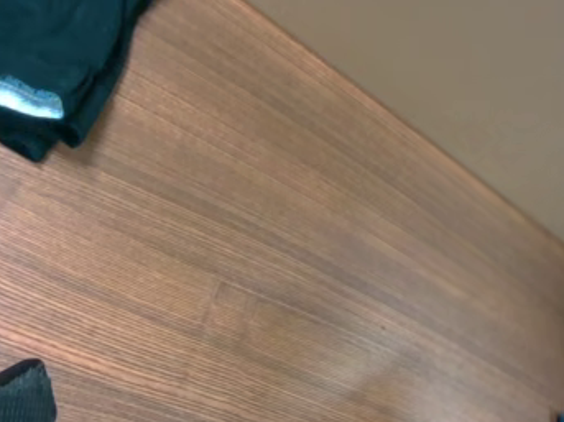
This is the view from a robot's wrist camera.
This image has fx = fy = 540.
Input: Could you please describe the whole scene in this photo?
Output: The view looks down on a brown surface with a streaky wood grain, and a plain grey-beige area lies beyond its edge at the upper right. A dark green, fabric-like item with a pale patch sits in the upper left corner. Part of a dark, ridged object, probably a gripper finger, shows at the lower left.
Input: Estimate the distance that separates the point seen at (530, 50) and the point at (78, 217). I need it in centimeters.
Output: 42.5cm
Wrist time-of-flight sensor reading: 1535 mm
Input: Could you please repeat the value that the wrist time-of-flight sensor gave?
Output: The wrist time-of-flight sensor gave a reading of 1535 mm.
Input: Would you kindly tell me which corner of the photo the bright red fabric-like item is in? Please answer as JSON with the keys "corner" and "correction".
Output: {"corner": "upper left", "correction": "The fabric-like item is dark green, not bright red."}
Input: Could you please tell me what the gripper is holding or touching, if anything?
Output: Nothing that can be seen.
